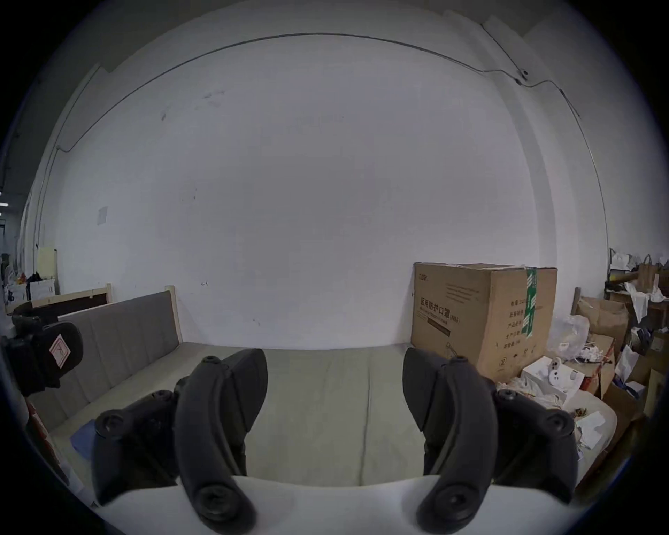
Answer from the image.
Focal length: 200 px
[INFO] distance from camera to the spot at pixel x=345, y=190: 1.06 metres
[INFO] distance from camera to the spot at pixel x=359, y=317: 1.10 metres
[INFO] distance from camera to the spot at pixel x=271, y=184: 1.03 metres
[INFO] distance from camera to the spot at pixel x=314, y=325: 1.09 metres
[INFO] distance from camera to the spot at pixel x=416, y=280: 1.08 metres
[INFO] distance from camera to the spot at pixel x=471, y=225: 1.11 metres
